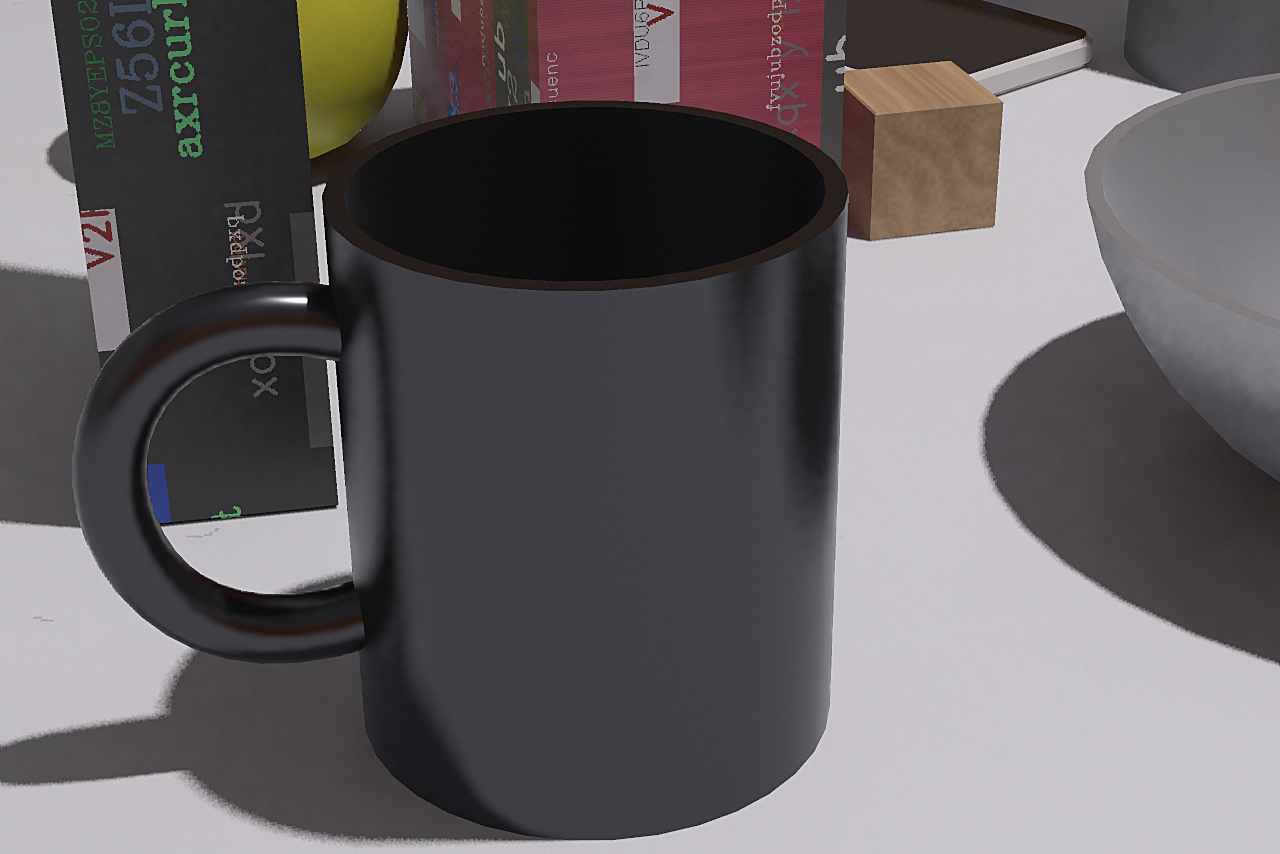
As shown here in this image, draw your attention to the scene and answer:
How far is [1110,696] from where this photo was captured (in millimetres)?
332

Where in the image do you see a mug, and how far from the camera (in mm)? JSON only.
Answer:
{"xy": [543, 460], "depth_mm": 276}

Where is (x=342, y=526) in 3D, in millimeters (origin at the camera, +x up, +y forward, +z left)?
(-17, 381, 52)

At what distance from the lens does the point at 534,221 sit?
1.089ft

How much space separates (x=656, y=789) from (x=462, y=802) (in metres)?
0.028

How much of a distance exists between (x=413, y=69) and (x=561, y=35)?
136 mm

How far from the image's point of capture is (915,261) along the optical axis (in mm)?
483

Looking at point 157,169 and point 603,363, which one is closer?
point 603,363

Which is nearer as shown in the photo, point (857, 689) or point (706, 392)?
point (706, 392)

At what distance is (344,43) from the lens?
505mm

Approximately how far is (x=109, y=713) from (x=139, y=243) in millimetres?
78

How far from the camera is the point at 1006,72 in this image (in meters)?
0.579

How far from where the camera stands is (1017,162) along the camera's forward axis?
1.761 feet

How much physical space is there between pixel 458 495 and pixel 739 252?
2.67 inches

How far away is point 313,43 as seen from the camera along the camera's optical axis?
500mm

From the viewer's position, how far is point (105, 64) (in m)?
0.343

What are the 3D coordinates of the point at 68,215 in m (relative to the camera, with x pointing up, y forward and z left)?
(0.049, 0.512, 0.133)

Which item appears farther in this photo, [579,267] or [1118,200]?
[1118,200]
